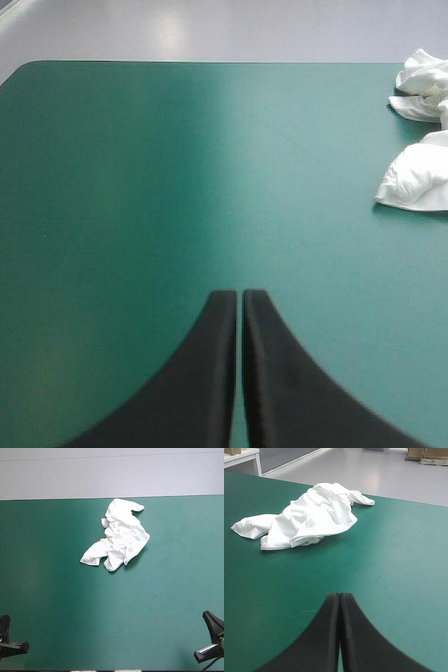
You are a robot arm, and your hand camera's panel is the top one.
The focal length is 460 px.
which nearer pixel [309, 221] vs pixel [331, 323]	pixel [331, 323]
camera depth of pixel [353, 96]	60.4 centimeters
pixel [96, 281] distance from viewpoint	36.0 centimeters
greater camera distance (pixel [253, 84], pixel [314, 406])	pixel [253, 84]
pixel [146, 427] z distance from camera	6.4 centimeters
true distance pixel [353, 96] to pixel [309, 221]	27.4 centimeters
